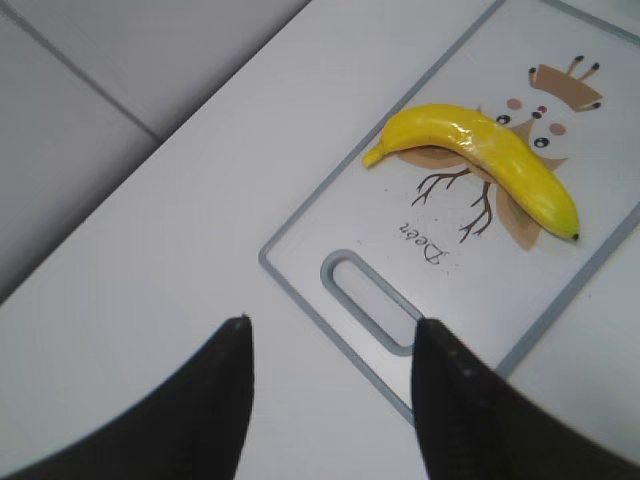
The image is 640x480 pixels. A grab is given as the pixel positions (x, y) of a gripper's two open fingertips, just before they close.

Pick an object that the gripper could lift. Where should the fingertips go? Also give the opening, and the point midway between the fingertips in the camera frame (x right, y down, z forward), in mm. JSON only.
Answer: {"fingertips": [[467, 180], [497, 119]], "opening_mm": 61, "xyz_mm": [138, -65, 426]}

